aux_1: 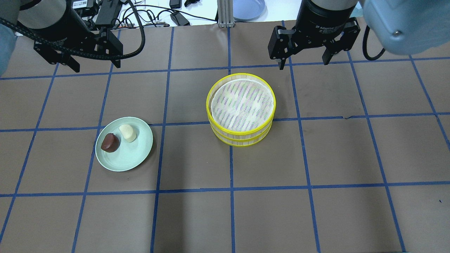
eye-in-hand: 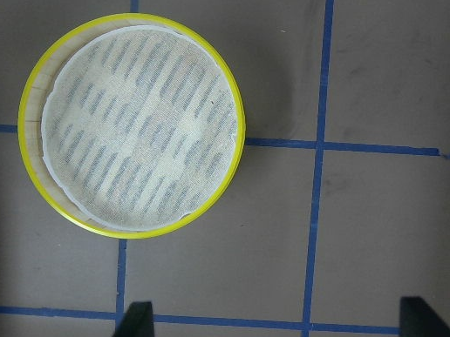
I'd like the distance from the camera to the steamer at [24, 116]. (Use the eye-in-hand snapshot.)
41.0 centimeters
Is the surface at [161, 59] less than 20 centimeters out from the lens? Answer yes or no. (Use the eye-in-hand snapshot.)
no
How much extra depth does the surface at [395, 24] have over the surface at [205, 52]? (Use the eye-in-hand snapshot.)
9.7 centimeters
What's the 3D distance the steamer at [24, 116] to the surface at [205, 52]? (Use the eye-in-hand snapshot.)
19.2 centimeters
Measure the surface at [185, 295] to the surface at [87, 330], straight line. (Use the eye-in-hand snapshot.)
13.9 centimeters
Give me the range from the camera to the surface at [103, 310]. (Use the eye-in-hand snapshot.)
54.3 centimeters
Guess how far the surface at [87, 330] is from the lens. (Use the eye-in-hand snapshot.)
54.7 centimeters
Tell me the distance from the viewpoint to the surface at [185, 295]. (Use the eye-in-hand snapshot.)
53.6 centimeters
